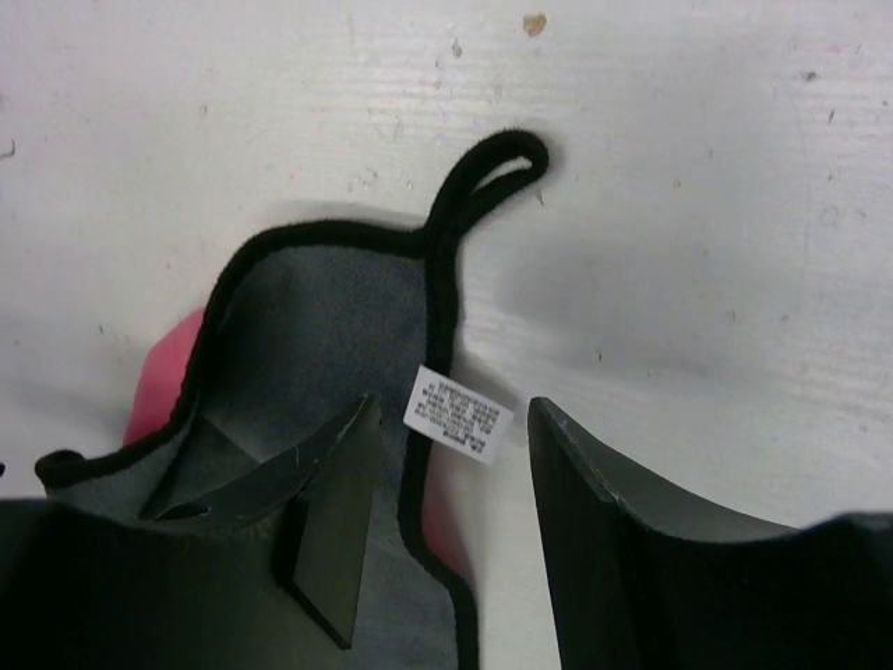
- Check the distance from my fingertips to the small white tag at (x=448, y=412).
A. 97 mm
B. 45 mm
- B
